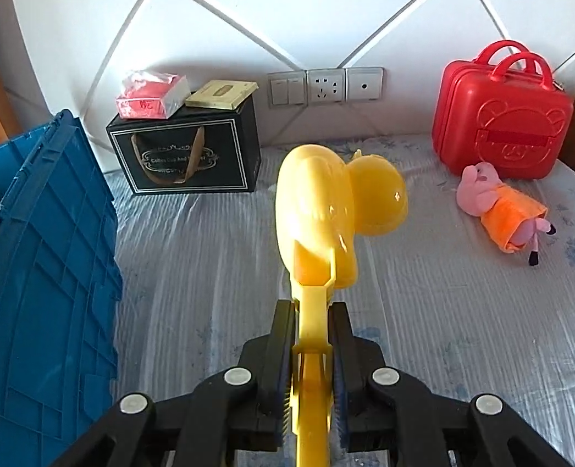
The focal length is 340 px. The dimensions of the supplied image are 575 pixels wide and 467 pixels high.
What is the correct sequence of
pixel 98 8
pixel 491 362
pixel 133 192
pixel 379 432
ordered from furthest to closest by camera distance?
pixel 133 192 → pixel 98 8 → pixel 491 362 → pixel 379 432

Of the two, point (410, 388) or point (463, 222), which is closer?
point (410, 388)

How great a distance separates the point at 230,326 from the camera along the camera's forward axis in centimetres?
47.9

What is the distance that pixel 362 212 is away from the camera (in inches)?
5.07

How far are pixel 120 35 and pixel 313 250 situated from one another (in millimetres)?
697

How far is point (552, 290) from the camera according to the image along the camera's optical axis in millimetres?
454

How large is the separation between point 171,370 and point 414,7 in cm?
79.4

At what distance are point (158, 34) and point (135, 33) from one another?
51 millimetres

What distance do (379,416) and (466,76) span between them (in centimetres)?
63.4

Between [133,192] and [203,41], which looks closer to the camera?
[203,41]

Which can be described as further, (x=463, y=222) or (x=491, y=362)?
(x=463, y=222)

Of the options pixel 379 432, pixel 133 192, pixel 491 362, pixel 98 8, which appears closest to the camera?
pixel 379 432

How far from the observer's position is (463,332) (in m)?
0.437

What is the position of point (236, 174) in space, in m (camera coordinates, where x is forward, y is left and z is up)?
(0.640, 0.098, 0.113)

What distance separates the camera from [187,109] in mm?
562

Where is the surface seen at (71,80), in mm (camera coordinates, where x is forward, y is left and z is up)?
(595, 496, 340)

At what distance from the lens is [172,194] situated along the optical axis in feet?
2.253

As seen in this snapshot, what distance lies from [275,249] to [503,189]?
1.384 ft

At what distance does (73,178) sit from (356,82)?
585 mm

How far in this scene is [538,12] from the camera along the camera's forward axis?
0.514 meters

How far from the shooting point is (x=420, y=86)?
68.7 cm

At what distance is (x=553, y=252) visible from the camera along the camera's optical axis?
0.505 m

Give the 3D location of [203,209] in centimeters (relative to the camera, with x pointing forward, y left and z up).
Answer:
(65.1, 16.6, 4.7)
